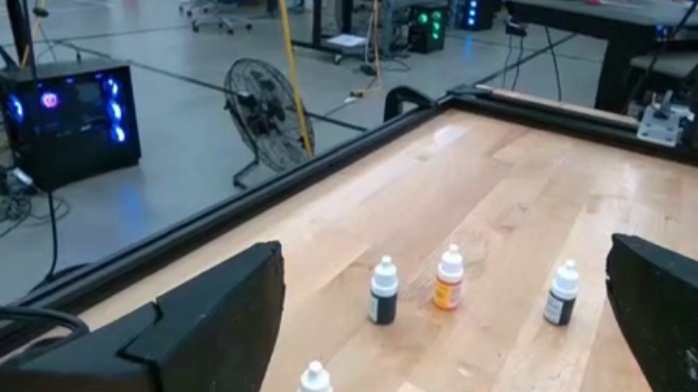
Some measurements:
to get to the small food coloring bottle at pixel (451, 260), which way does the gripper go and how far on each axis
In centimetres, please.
Right 2.9 cm, down 13.4 cm, forward 22.0 cm
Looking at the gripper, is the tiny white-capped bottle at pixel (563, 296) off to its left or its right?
Right
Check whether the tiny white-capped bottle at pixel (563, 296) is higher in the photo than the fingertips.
No
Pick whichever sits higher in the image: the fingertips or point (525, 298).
The fingertips
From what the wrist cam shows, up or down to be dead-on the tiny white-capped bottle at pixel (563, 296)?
Down
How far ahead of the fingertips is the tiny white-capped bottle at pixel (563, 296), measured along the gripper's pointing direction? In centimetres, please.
Approximately 20.6 cm
